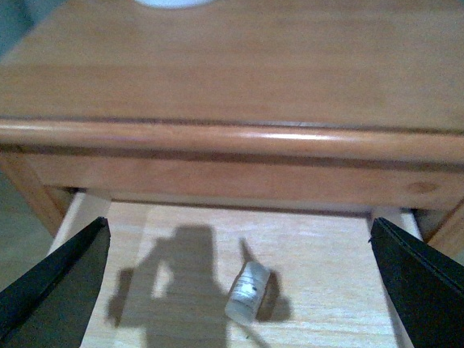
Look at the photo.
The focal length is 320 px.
Estimate the camera's range to the bottle at pixel (248,291). In inches, please.
Answer: 12.3 in
how big is the bottle at pixel (248,291) lengthwise
In inches, please.
Answer: 2.4 in
Please work out how wide the bottle at pixel (248,291) is. In inches, please.
Answer: 1.3 in
